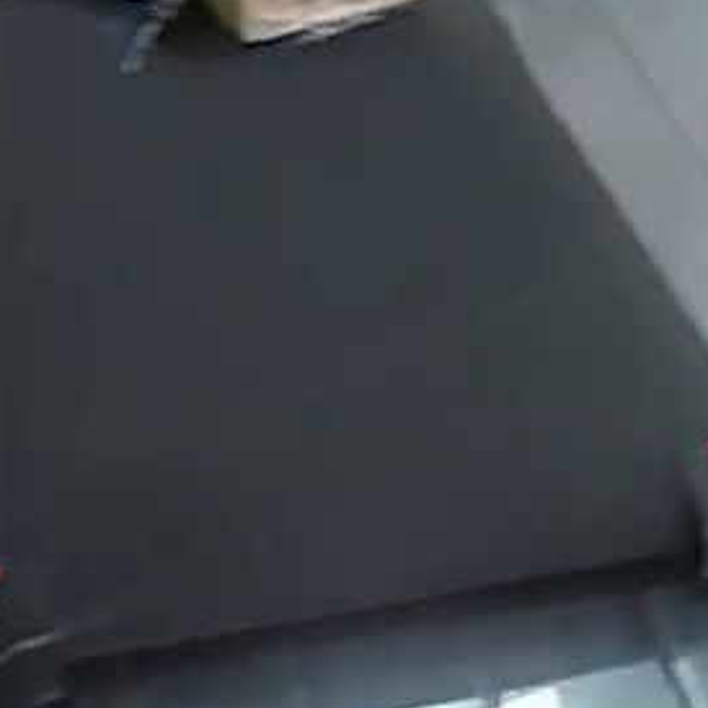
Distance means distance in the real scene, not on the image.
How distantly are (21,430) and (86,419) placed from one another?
40 millimetres

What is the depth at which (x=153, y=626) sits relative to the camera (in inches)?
33.35

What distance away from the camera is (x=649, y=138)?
1515 mm

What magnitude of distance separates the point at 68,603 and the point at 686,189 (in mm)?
778

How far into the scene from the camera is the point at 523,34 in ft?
5.609

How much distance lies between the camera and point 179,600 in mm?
867

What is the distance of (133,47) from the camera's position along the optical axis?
145.0 centimetres

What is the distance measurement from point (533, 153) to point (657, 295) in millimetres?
183

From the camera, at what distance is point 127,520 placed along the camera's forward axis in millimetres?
915

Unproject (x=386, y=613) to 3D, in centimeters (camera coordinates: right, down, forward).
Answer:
(1.8, 14.8, 89.9)

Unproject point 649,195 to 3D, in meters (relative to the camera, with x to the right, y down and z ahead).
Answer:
(0.264, -0.141, 1.429)

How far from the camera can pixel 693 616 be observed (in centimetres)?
92.3

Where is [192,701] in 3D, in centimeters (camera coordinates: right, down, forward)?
(-9.0, 19.4, 88.1)

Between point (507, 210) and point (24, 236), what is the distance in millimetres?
354

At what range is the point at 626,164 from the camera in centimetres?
148.1

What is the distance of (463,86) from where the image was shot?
1.367m
